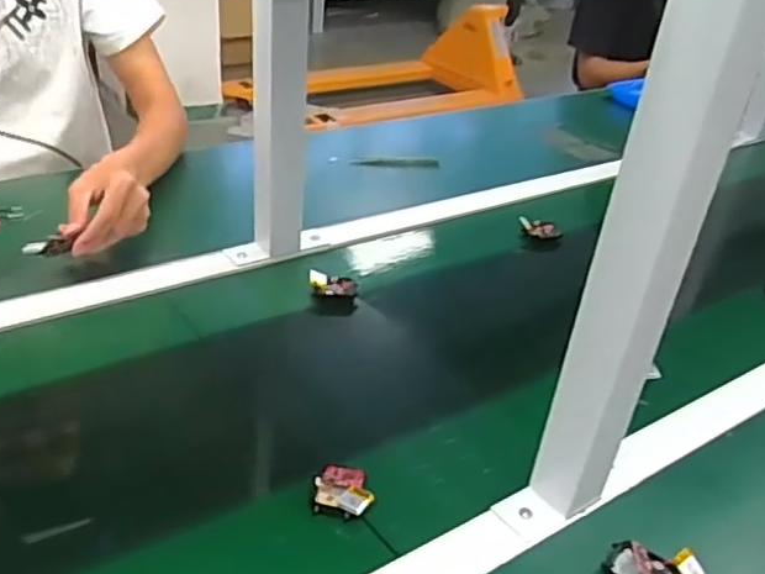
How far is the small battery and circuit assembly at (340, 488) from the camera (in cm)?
54.8
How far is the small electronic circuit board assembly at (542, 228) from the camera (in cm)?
93.1
